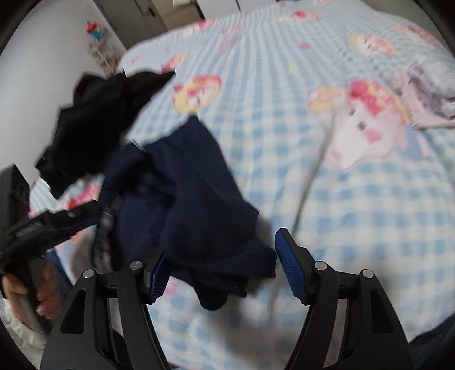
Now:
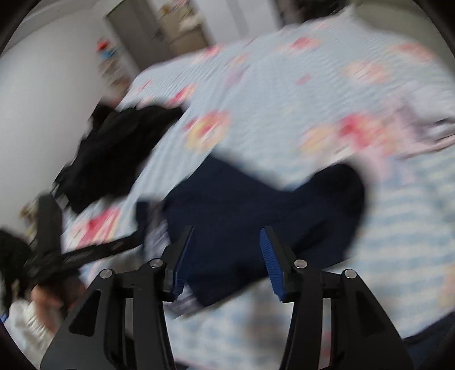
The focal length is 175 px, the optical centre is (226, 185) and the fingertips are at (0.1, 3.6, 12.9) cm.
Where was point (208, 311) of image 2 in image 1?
[195, 309]
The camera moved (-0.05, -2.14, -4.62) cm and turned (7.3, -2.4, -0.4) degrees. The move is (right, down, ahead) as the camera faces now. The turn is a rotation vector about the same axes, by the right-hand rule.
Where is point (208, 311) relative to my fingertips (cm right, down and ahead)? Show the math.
Match in image 1: (195, 309)
Lens distortion: too large to triangulate
Depth ≈ 16.2 cm
Right of the camera ≈ -2.1 cm
Down from the camera ≈ 14.4 cm
Offset = (right, down, depth) − fingertips = (-2.1, 14.4, 16.2) − (0.1, 3.6, 12.9) = (-2.2, 10.8, 3.3) cm
Between the fingers? no
